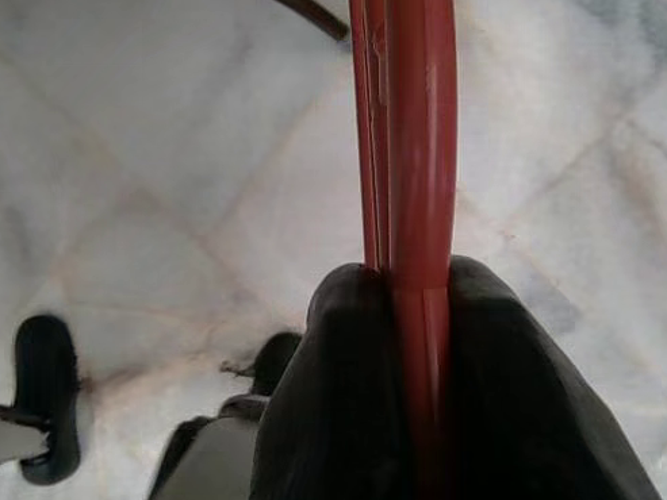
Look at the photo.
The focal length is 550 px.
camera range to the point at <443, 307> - 7.0 centimeters.
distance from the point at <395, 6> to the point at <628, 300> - 66.7 centimeters.
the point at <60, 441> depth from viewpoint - 58.7 centimeters.
